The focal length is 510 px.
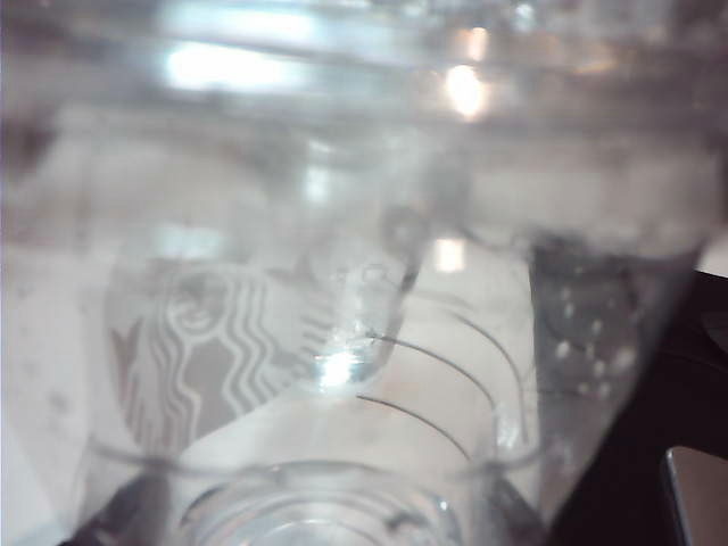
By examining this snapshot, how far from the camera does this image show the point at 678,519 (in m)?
0.184

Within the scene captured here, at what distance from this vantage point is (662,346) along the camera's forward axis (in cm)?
33.6

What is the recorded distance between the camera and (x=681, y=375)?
30.7 centimetres

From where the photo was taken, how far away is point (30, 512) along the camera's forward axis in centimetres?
16.5

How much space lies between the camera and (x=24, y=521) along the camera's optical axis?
0.163 m

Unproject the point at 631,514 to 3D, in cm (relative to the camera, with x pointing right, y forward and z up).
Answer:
(9.7, 19.4, -9.0)

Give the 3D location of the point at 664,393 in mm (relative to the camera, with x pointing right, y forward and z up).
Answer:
(162, 289, -66)

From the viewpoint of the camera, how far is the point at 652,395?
285 millimetres

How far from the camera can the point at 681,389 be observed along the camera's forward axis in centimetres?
29.4

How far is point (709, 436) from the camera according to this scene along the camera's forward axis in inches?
10.24

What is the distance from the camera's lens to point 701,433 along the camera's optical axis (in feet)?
0.856
